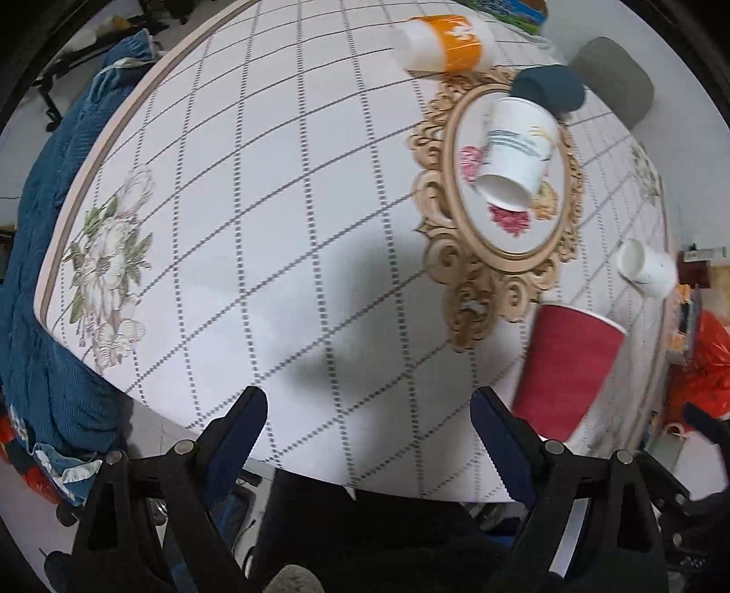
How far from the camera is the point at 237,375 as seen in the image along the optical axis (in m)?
0.192

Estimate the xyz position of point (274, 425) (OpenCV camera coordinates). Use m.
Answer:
(-0.073, 0.089, 0.196)

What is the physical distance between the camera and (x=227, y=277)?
0.191 meters

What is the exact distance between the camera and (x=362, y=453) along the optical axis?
0.207 meters

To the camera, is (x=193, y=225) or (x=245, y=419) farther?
(x=193, y=225)

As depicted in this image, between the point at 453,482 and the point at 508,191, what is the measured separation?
0.265m

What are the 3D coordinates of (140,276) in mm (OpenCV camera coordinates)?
(-192, -29, 177)

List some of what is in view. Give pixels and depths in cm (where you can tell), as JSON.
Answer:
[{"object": "small white cup", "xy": [648, 267]}, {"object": "dark teal roll", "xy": [550, 87]}, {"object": "white printed cup", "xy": [518, 153], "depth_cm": 17.1}, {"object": "grey roll", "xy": [614, 78]}]

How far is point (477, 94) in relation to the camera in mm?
228

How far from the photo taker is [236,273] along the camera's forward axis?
0.630ft

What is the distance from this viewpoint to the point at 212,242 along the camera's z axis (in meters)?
0.188

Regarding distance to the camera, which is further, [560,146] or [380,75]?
[560,146]

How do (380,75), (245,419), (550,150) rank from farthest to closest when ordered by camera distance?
(380,75)
(550,150)
(245,419)

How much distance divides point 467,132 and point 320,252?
18.9 cm

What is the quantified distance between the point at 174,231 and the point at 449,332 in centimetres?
24.1

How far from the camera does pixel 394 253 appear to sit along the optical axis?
21.2 centimetres

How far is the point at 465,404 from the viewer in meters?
0.221

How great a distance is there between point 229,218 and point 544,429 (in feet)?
1.003
